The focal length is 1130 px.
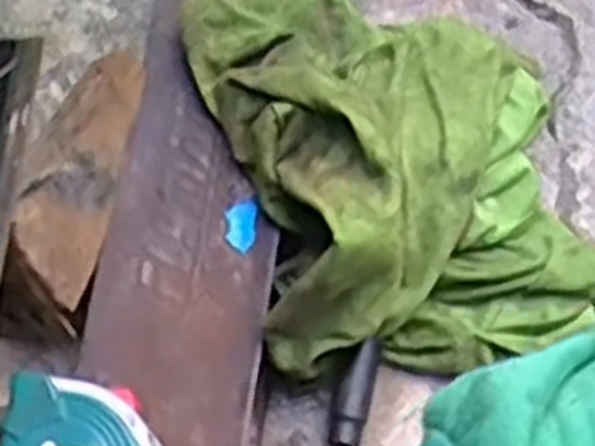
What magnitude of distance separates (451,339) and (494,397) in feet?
1.318

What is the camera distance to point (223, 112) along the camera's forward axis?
720 mm

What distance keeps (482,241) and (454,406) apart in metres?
0.410

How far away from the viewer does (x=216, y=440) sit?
25.60 inches

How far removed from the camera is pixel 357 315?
656 millimetres

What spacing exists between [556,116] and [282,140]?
8.78 inches

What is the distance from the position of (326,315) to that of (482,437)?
1.211ft

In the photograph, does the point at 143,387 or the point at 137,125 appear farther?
the point at 137,125

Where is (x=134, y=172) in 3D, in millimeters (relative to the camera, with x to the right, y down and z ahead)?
(-102, -32, 727)

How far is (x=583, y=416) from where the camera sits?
29.1 centimetres

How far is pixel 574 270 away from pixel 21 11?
1.469 feet

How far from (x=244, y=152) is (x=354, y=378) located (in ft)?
0.499

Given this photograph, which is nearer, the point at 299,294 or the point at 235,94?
the point at 299,294

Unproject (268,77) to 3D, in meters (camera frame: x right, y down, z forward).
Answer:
(-0.017, -0.087, 0.683)

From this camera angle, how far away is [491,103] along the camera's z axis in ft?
2.287

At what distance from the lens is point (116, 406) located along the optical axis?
627 millimetres

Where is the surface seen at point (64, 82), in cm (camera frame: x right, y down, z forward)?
(-16.6, -10.1, 82.5)

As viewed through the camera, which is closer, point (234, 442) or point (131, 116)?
point (234, 442)

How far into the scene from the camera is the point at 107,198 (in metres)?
0.711

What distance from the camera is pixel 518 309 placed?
27.35 inches

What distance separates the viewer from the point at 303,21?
2.464 feet
